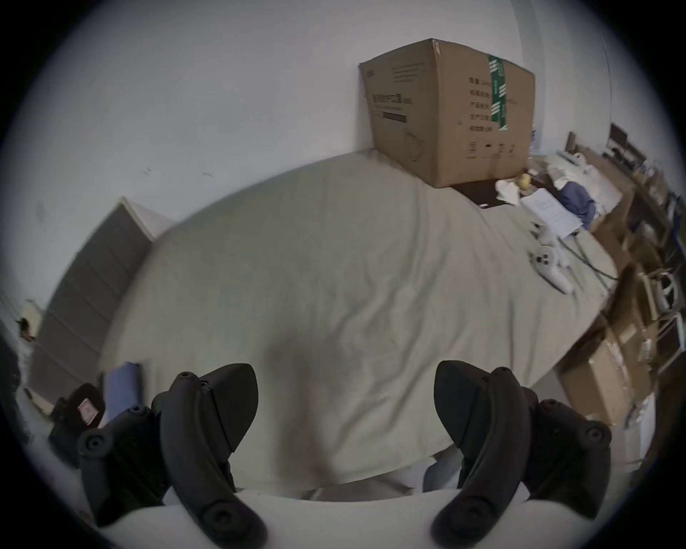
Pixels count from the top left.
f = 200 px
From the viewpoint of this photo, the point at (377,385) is 27.6 cm away.
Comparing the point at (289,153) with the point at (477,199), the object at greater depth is the point at (289,153).
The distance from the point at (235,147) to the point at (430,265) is 105.1 cm.
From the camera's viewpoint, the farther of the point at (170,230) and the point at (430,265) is the point at (170,230).
